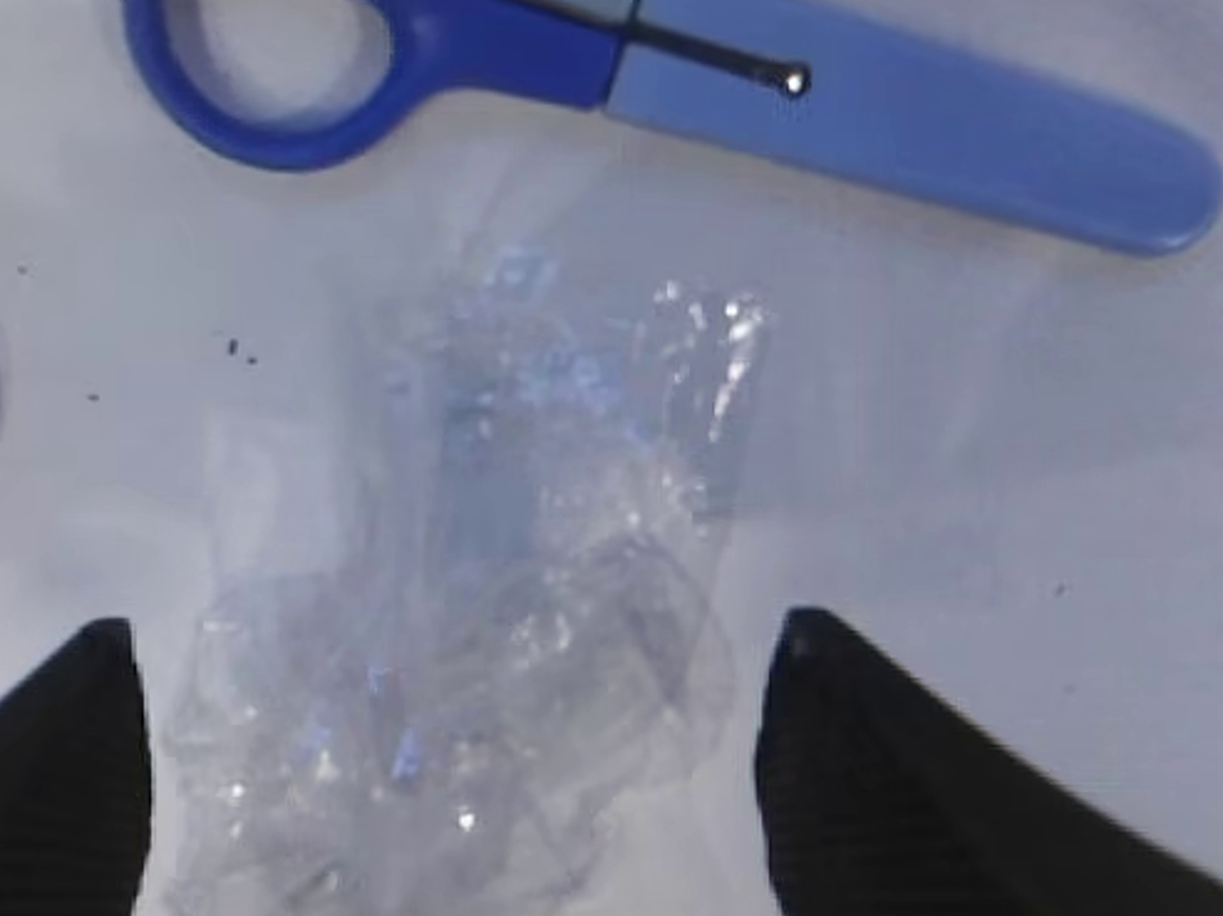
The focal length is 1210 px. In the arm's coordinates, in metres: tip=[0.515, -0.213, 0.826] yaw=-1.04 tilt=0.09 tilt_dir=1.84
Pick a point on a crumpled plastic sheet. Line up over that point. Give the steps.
Crumpled plastic sheet: at (455, 639)
Spot straight below the gripper: (465, 485)
Error right in the picture ≈ -0.001 m
Error up in the picture ≈ -0.021 m
Picture right, in the arm's axes = (cos(yaw), sin(yaw)) = (cos(-1.04), sin(-1.04)) = (0.506, -0.862)
Picture up, in the arm's axes = (-sin(yaw), cos(yaw)) = (0.862, 0.506)
Move = error right * picture right + error up * picture up = -0.001 * (0.506, -0.862) + (-0.021) * (0.862, 0.506) = (-0.019, -0.010) m
New position = tip + move = (0.515, -0.213) + (-0.019, -0.010) = (0.496, -0.223) m
Length of the move = sqrt((-0.019)^2 + (-0.010)^2) = 0.021 m
Already lined up (within 0.02 m)? 0.021 >= 0.02, so no
